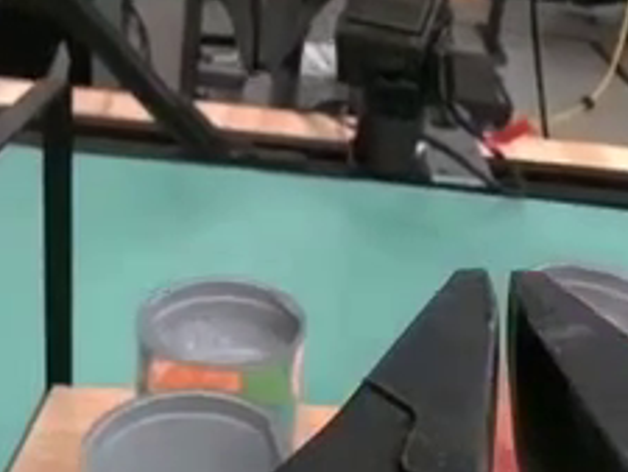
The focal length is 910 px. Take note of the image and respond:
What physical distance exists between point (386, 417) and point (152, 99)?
25.70 inches

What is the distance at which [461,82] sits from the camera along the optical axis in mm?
723

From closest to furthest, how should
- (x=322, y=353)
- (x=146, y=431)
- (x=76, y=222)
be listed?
(x=146, y=431)
(x=322, y=353)
(x=76, y=222)

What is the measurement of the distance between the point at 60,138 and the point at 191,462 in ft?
0.431

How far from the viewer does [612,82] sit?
3.787 m

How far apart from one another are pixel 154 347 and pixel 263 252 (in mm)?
276

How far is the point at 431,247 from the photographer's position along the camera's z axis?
637 millimetres

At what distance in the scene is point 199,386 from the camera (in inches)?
12.85

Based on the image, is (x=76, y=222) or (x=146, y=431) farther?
(x=76, y=222)

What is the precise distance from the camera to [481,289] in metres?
0.098

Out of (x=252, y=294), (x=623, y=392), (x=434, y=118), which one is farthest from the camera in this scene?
(x=434, y=118)

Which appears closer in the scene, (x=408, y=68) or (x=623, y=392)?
(x=623, y=392)

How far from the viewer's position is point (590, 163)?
77.6 cm

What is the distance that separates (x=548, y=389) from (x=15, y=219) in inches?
22.76

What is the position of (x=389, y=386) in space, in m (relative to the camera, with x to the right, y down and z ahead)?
(0.006, 0.012, 0.076)

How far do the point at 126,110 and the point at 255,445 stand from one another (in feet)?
1.748

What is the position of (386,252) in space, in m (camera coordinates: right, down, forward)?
(0.051, 0.011, 0.622)

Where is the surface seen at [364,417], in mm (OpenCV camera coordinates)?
(4, 14, 71)

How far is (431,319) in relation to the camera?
91 millimetres

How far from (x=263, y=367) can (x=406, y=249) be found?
31.1 cm

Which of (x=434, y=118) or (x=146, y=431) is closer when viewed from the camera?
(x=146, y=431)

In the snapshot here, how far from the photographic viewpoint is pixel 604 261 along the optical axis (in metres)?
0.637

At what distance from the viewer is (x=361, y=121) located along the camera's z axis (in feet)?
2.334
